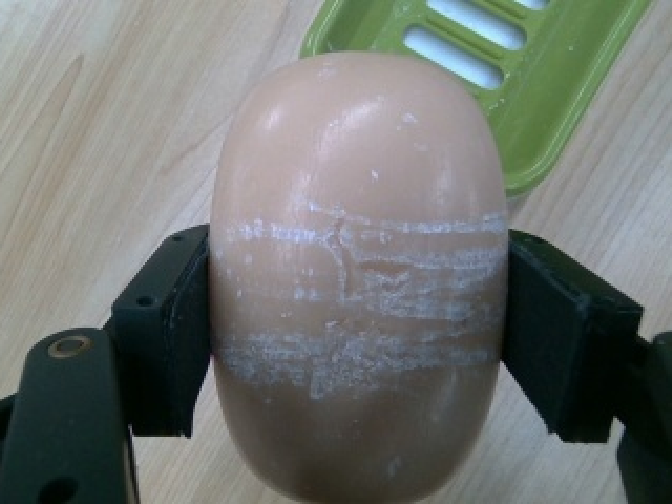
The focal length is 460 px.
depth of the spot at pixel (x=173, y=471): 189 mm.
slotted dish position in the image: (x=532, y=72)
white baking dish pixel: Not in frame.
